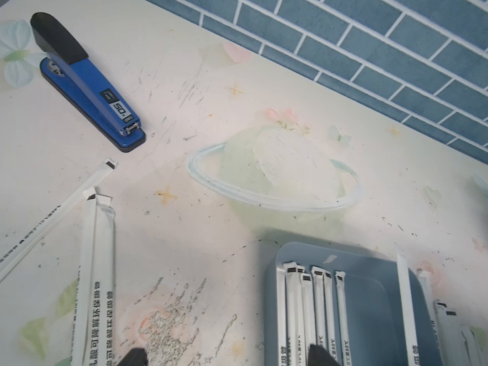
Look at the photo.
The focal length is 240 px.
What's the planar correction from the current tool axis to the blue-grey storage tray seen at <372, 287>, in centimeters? It's 18.7 cm to the right and 12.7 cm down in the gripper's frame.
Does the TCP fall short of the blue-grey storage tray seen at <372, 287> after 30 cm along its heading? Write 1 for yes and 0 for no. 0
